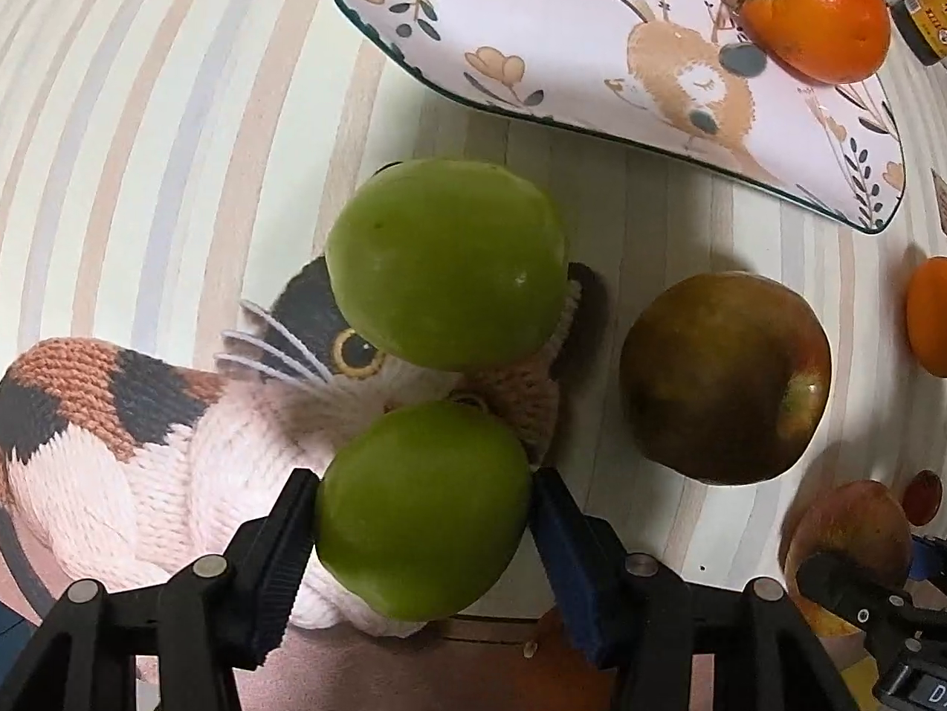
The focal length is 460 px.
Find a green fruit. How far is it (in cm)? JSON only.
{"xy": [448, 265], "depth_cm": 9.3}
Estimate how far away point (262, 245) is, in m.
0.143
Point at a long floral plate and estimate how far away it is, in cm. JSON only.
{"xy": [553, 52], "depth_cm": 13.3}
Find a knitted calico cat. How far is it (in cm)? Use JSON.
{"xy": [136, 447], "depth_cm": 14.4}
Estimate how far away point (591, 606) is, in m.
0.067
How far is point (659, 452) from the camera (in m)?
0.112
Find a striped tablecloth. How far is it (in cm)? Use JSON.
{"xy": [136, 98], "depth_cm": 14.3}
